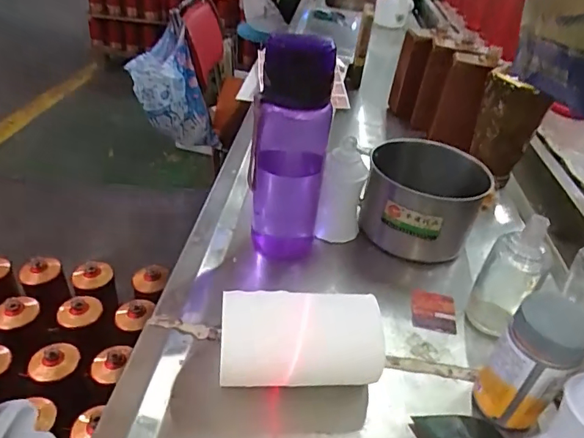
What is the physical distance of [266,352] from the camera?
376mm

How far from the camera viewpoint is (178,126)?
4.120 ft

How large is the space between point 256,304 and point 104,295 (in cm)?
76.0

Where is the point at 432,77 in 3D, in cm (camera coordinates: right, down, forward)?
(23.3, -23.4, 80.3)

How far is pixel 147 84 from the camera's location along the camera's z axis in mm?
1136

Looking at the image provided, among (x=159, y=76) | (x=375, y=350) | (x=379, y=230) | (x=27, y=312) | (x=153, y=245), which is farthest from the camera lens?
(x=153, y=245)

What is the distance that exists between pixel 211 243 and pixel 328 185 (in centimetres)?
14.8

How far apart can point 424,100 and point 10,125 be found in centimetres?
237.5

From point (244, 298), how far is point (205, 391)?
0.080 m

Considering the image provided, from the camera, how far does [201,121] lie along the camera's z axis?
1272 mm

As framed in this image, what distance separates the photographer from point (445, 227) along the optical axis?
21.15 inches

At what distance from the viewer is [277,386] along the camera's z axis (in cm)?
38.5

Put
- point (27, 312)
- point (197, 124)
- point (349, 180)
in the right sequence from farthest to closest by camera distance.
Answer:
point (197, 124), point (27, 312), point (349, 180)

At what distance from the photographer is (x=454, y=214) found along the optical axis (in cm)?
53.3

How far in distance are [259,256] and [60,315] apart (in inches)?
26.40

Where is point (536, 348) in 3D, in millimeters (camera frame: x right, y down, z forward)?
(173, 91, 342)

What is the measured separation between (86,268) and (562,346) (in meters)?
1.018

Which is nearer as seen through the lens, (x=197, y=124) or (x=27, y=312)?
(x=27, y=312)

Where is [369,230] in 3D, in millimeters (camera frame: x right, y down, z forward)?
(92, 13, 571)

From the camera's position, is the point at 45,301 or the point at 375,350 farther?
the point at 45,301

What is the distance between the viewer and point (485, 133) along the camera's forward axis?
0.698m

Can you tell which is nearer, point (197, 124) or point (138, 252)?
point (197, 124)

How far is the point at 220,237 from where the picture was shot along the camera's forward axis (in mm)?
549
